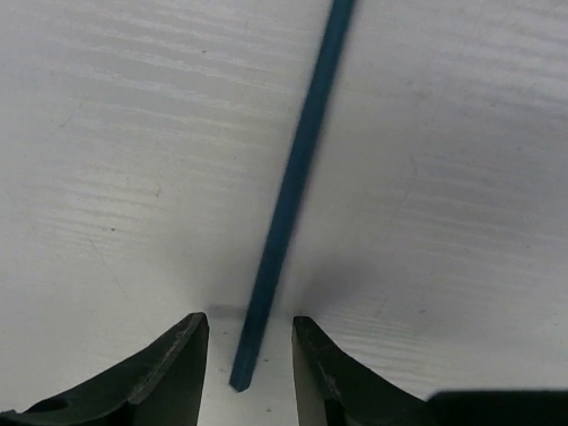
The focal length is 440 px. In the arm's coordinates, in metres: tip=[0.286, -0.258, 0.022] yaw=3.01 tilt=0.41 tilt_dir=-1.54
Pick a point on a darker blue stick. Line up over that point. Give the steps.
Darker blue stick: pixel (339, 18)
Where the gripper would land: (250, 317)
Error right in the picture ≈ 0.023 m
Error up in the picture ≈ 0.090 m
Picture right, in the arm's axes = (cos(yaw), sin(yaw)) = (cos(3.01), sin(3.01)) = (-0.991, 0.131)
Picture up, in the arm's axes = (-sin(yaw), cos(yaw)) = (-0.131, -0.991)
Move = error right × picture right + error up × picture up = 0.023 × (-0.991, 0.131) + 0.090 × (-0.131, -0.991) = (-0.035, -0.086) m
Goal = tip + move = (0.286, -0.258) + (-0.035, -0.086) = (0.251, -0.344) m
Length of the move = √((-0.035)² + (-0.086)²) = 0.093 m
Already lined up (within 0.02 m)? 0.093 ≥ 0.02, so no
